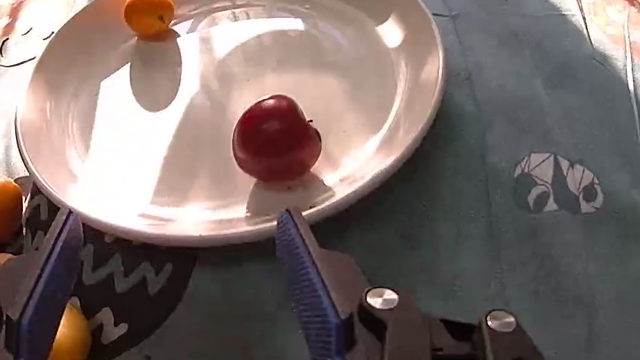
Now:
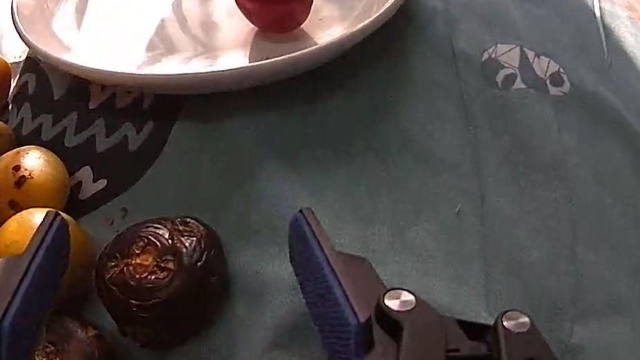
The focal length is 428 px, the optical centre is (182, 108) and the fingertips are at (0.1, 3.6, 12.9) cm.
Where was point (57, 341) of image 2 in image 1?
out of view
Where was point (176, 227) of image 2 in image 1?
out of view
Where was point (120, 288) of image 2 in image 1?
out of view
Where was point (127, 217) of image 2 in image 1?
out of view
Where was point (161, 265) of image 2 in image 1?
out of view
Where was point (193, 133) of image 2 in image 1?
[213, 279]
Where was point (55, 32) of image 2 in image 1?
[61, 157]
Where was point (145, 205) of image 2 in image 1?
[167, 357]
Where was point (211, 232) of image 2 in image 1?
out of view
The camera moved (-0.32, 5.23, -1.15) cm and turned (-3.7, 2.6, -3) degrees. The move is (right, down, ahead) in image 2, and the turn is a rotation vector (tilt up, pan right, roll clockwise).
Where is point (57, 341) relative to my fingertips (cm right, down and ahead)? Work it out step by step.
Same point in image 1: out of view, so can't triangulate
Depth ≈ 12.2 cm
Right of the camera ≈ -4.1 cm
Down from the camera ≈ 7.7 cm
Offset = (right, down, depth) − fingertips = (-4.1, 7.7, 12.2) − (0.1, 3.6, 12.9) = (-4.2, 4.1, -0.7) cm
Between the fingers? no
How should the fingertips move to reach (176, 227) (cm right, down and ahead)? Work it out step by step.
Same point in image 1: out of view, so can't triangulate
Depth ≈ 14.3 cm
Right of the camera = (x − centre x) × depth / focal length = (176 − 182) × 14.3 / 428 = -0.2 cm
Down from the camera = (y − centre y) × depth / focal length = (227 − 108) × 14.3 / 428 = 4.0 cm
Offset = (right, down, depth) − fingertips = (-0.2, 4.0, 14.3) − (0.1, 3.6, 12.9) = (-0.3, 0.4, 1.4) cm
Between the fingers? maybe
